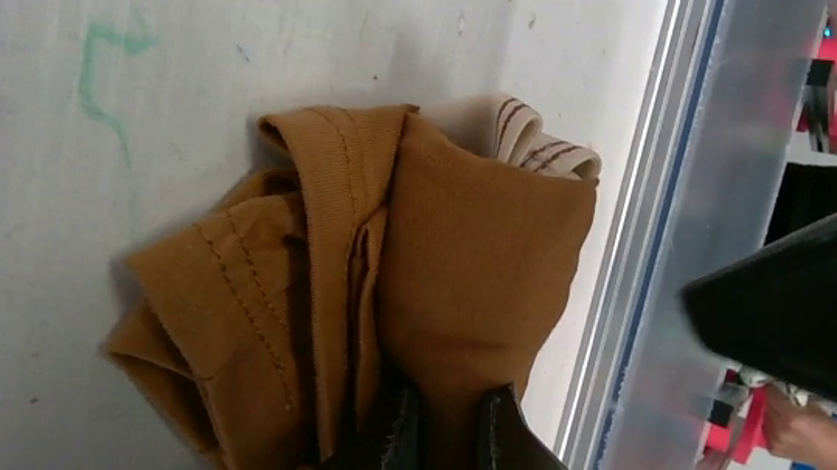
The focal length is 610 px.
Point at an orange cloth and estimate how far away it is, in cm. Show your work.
Pixel: (416, 245)
Endpoints: (163, 239), (524, 382)
Size in pixels = √((524 - 163)² + (382 - 239)²) = 388 px
Physical size ≈ 7.5 cm
Depth = focal length × physical size / size in pixels = 610 × 7.5 / 388 = 11.8 cm
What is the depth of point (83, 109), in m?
0.08
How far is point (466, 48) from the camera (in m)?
0.15
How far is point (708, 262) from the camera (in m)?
0.48
